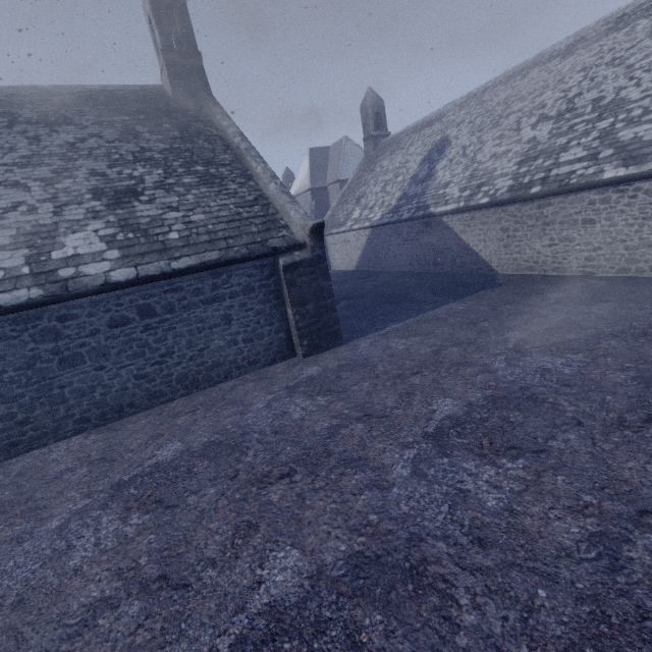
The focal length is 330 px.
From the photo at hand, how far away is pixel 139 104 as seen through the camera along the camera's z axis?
10.7 meters

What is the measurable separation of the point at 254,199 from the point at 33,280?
204 inches

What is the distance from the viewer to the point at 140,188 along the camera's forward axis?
8297 mm

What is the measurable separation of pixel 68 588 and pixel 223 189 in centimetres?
843

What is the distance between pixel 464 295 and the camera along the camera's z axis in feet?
37.1

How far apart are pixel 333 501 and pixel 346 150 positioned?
36.8 m

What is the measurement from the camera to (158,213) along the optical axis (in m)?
7.90

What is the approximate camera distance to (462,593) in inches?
105

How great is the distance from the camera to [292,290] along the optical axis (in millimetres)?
8078

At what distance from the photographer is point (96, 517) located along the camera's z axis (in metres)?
4.37

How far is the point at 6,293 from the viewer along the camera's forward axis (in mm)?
5992

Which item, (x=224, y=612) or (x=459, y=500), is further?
(x=459, y=500)

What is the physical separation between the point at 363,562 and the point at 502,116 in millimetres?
18876

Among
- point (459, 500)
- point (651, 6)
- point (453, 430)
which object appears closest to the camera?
point (459, 500)

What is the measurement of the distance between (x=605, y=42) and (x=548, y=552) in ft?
61.3

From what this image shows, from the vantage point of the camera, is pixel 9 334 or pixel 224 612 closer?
pixel 224 612

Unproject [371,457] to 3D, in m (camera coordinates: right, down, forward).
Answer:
(0.62, 1.79, 4.43)

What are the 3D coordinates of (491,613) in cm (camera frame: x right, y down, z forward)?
(127, 221, 251)

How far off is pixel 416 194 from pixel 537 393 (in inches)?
597

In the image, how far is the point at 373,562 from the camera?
3.06m

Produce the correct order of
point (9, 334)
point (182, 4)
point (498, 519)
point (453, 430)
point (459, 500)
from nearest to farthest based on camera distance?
point (498, 519) → point (459, 500) → point (453, 430) → point (9, 334) → point (182, 4)

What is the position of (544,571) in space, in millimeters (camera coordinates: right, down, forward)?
(1821, 2042, 2717)
